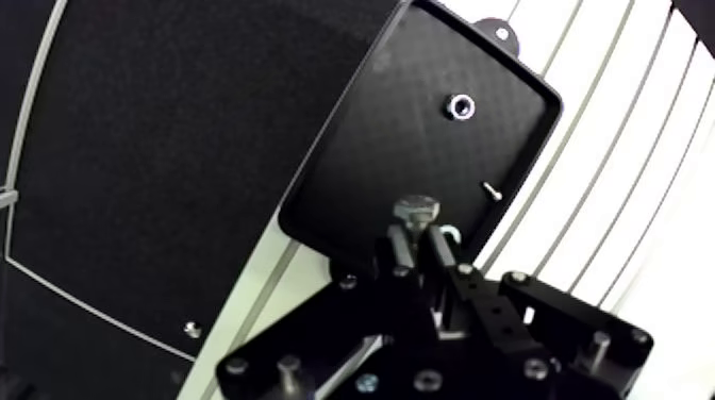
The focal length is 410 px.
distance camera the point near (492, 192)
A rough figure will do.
I'd estimate 0.30 m.
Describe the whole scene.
A black gripper holds a hex-headed bolt over a shallow black tray containing a few small metal parts. The tray rests on a pale surface with long parallel grooves. A dark area with a light line across it lies to the left.
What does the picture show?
A robot gripper is holding a hex-headed bolt above a black tray with small metal parts in it.
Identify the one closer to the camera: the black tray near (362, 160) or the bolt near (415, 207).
That would be the bolt.
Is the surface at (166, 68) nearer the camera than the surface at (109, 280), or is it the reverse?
Should be the surface at (166, 68).
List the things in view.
A black gripper, a hex-headed bolt, a black tray, a metal ring-shaped part, a small screw-like part and a pale grooved surface are in view.
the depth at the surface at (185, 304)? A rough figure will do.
1.40 m.
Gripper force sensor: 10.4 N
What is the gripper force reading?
10.4 N
